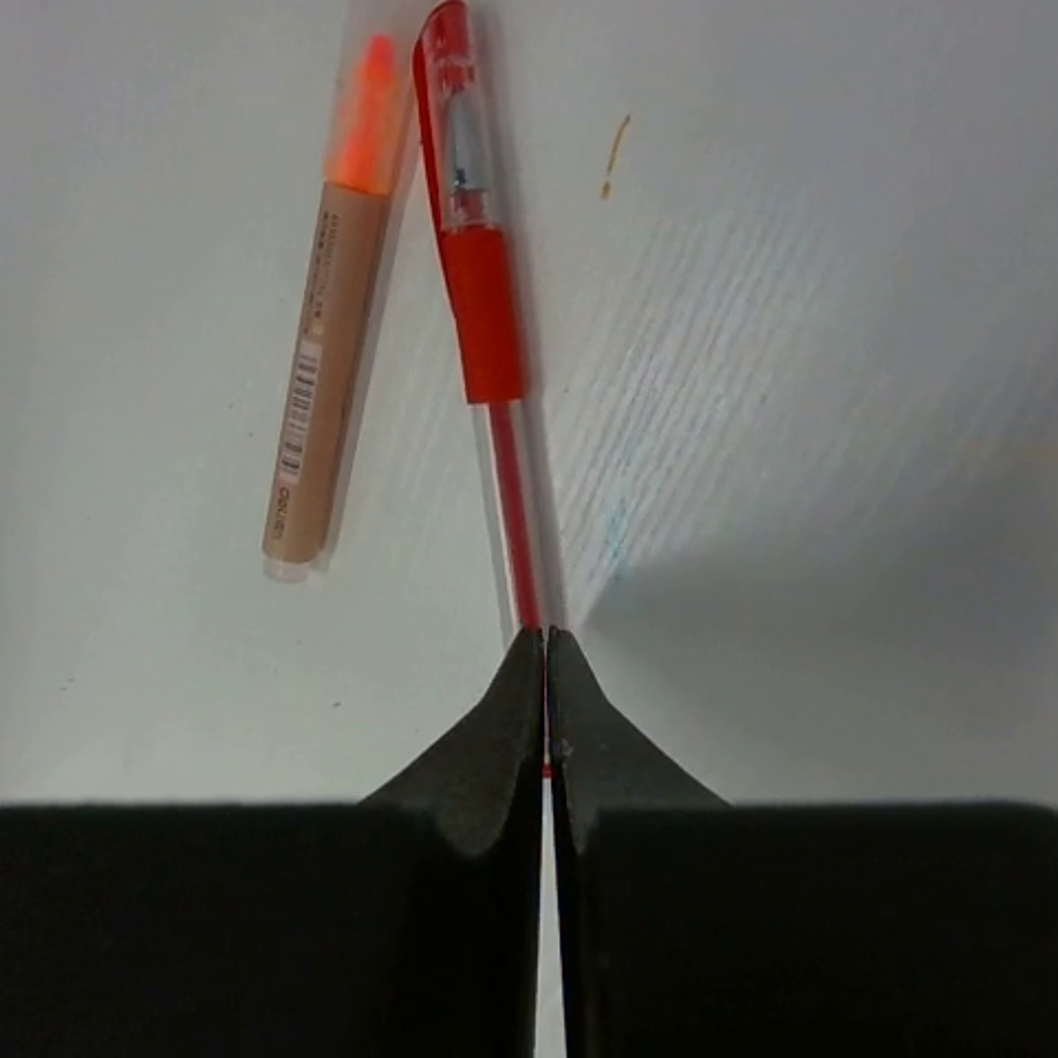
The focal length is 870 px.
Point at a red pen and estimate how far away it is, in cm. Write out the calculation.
Pixel: (459, 170)
Edges: (457, 320), (516, 310)
Size in pixels = sqrt((516 - 457)^2 + (320 - 310)^2) = 60 px
Real size ≈ 1.1 cm
Distance from the camera = focal length * real size / size in pixels = 870 * 1.1 / 60 = 16.0 cm
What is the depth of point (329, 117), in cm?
16.4
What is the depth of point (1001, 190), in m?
0.120
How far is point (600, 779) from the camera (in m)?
0.085
